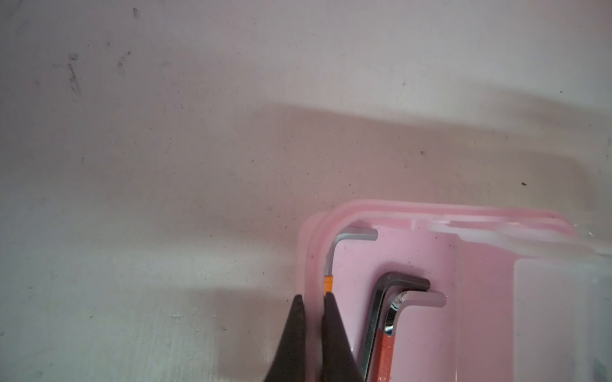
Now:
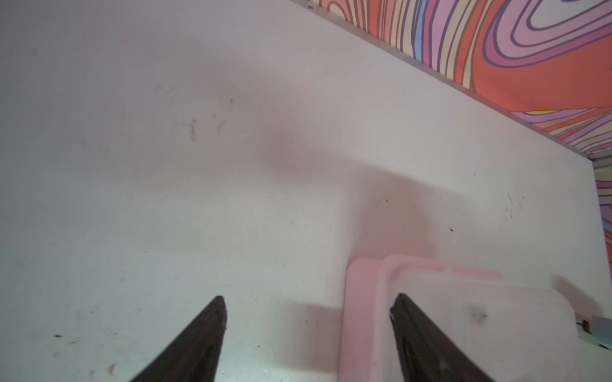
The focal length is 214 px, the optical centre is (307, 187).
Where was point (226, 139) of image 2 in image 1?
[136, 83]
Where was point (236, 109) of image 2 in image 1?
[146, 25]
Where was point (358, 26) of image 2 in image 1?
out of view
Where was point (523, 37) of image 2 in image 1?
out of view
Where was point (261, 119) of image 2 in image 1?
[195, 39]
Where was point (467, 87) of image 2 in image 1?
out of view
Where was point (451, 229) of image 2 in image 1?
[523, 181]
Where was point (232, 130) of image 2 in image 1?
[146, 64]
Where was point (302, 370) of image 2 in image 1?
out of view
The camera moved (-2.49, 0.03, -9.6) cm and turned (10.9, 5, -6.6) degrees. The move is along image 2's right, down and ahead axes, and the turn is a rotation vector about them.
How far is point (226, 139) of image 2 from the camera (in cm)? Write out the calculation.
Match in image 1: (136, 83)
Lens distortion: small, but non-square pixels can throw off triangulation
Depth by eye ≈ 23.1 cm
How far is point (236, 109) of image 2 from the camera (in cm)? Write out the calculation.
Match in image 1: (146, 25)
Lens distortion: small, but non-square pixels can throw off triangulation
Depth by eye ≈ 24.1 cm
